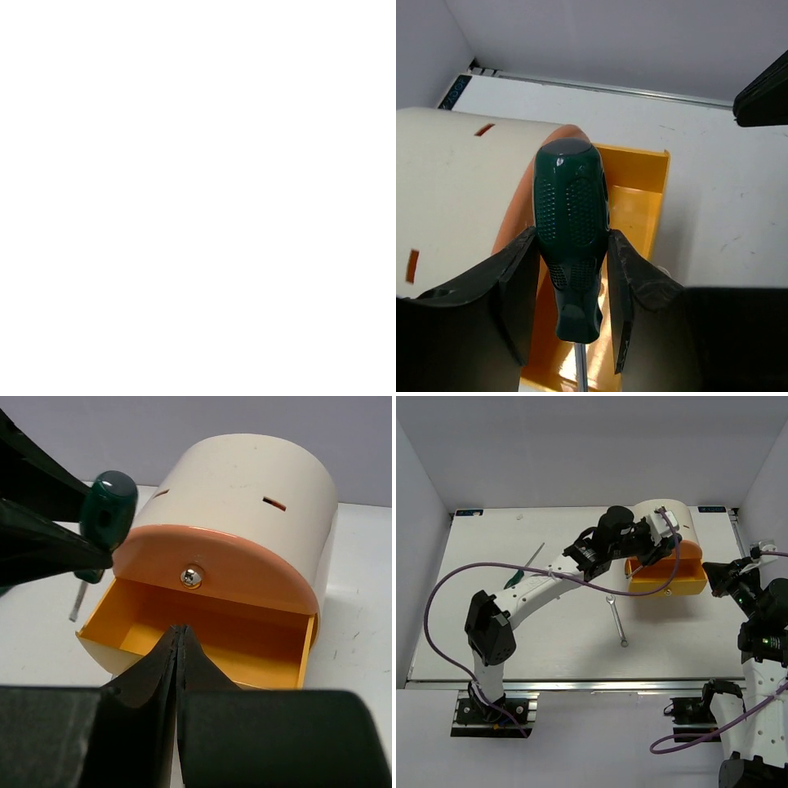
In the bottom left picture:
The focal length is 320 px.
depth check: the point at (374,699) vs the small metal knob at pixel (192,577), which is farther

point at (374,699)

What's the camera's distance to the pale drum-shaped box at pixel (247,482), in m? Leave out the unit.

0.296

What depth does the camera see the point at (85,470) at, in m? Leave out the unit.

0.833

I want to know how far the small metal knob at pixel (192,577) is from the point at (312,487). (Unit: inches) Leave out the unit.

6.1

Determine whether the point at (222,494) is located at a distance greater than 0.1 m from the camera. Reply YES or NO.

YES.

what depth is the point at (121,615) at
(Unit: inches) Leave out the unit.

14.9

